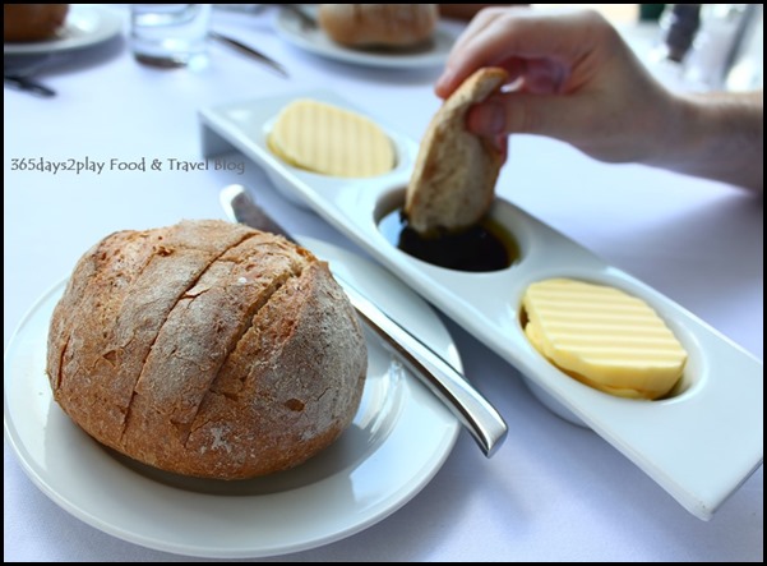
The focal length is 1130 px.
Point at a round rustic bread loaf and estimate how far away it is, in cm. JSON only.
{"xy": [206, 349], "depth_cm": 36.9}
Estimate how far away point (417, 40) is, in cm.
78.5
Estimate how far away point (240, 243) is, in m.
0.401
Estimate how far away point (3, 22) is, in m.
0.643
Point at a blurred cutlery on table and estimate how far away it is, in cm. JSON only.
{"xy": [249, 51], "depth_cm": 73.2}
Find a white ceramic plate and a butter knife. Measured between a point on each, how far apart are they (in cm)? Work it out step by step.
White ceramic plate: pixel (491, 304), depth ≈ 46.8 cm
Butter knife: pixel (394, 339), depth ≈ 44.1 cm
Difference across the image ≈ 4.2 cm
Depth difference = 46.8 − 44.1 = 2.7 cm
Distance = √(difference across the image² + depth difference²) = √(4.2² + 2.7²) = 5.0 cm
